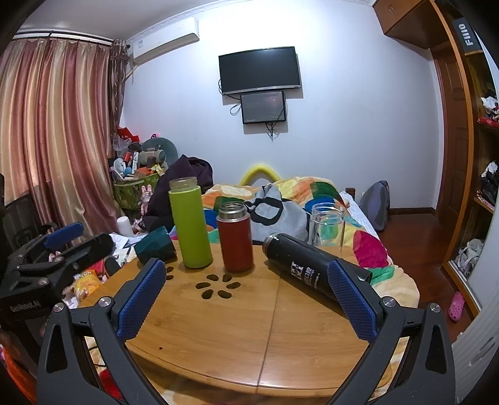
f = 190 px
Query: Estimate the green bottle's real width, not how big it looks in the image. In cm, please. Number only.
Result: 6.0
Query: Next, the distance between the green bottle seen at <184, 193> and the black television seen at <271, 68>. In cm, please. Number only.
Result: 168.0
